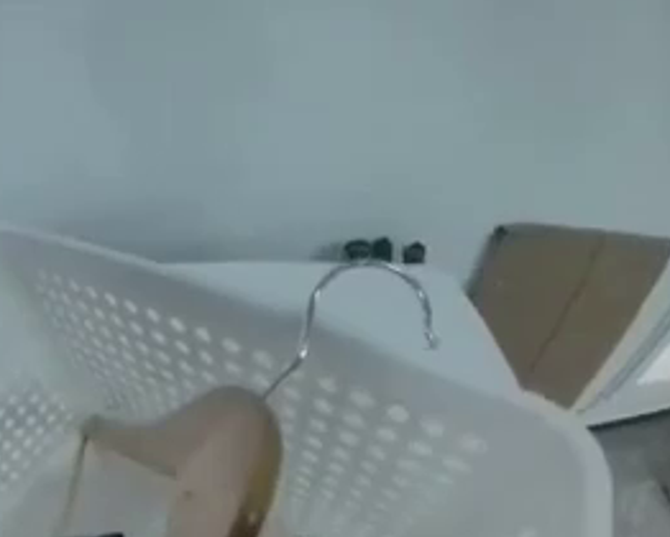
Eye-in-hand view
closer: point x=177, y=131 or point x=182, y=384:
point x=182, y=384
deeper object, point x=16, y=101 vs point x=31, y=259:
point x=16, y=101
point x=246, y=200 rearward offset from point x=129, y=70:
17.1 cm
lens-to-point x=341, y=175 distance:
67.3 cm
